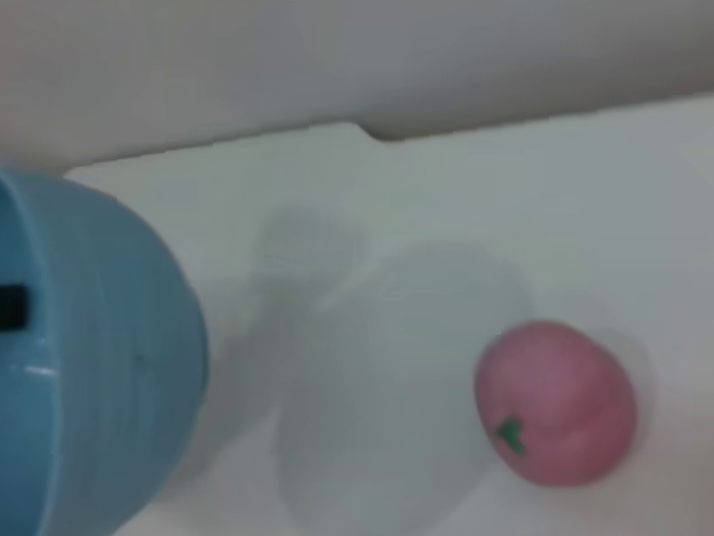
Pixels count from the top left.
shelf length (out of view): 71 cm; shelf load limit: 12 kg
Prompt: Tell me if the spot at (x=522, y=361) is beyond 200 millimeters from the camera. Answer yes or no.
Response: yes

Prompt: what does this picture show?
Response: a blurry close view of a round pink object with a small green mark on a white surface, with part of a blue rounded container at the left edge.

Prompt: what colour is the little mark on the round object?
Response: green

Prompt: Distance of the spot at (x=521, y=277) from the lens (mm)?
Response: ~423 millimeters

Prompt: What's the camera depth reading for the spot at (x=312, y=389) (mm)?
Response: ~480 millimeters

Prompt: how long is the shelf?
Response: the shelf is 71 cm long.

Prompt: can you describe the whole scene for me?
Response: a white surface fills most of the view, with a greyish area behind its far edge. a blue, bowl- or cup-like object is partly in view on the left, and a round pink thing with a green mark sits on the right. soft shadows fall across the surface between them.

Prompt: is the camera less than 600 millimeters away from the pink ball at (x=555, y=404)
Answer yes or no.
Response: yes

